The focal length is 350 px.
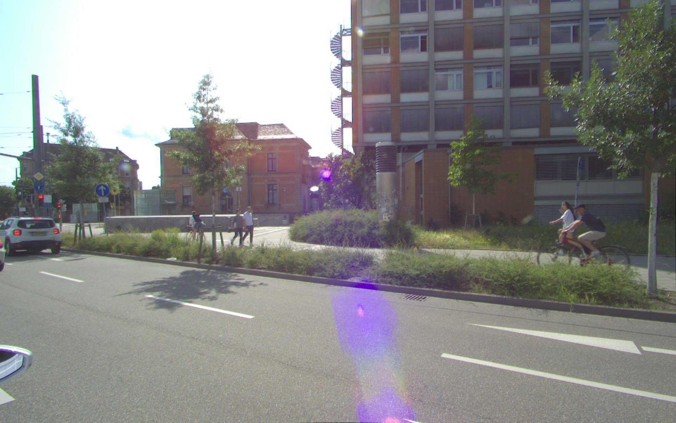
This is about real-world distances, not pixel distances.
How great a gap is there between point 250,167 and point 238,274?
39.5 meters

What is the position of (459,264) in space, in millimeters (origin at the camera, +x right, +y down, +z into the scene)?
(2641, 967, 7537)

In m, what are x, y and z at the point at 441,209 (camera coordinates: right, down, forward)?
(6.31, -0.51, 21.21)

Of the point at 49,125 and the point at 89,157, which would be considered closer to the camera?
the point at 49,125

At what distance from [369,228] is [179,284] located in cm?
842

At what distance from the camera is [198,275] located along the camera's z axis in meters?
9.47

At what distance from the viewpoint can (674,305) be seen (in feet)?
18.7

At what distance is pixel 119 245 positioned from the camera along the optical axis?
14994 millimetres

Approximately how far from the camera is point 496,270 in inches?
270

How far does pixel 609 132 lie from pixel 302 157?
44.7 meters

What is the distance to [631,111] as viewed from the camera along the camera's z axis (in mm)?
5411

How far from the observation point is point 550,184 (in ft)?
66.9

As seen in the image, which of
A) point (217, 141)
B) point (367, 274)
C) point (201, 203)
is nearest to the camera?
point (367, 274)

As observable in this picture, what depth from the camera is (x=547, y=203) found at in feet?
66.5

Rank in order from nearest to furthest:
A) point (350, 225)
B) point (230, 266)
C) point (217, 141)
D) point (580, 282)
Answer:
point (580, 282) → point (230, 266) → point (217, 141) → point (350, 225)

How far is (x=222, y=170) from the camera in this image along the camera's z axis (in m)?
11.7

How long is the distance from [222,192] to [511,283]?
375 inches

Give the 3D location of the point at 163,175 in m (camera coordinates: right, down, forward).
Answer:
(-24.60, -5.72, 48.62)

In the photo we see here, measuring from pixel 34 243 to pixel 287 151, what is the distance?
33.5 meters

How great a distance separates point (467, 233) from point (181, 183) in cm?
4346

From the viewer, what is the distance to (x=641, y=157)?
600 centimetres

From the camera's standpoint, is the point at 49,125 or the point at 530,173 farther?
the point at 530,173

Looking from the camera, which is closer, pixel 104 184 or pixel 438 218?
pixel 104 184
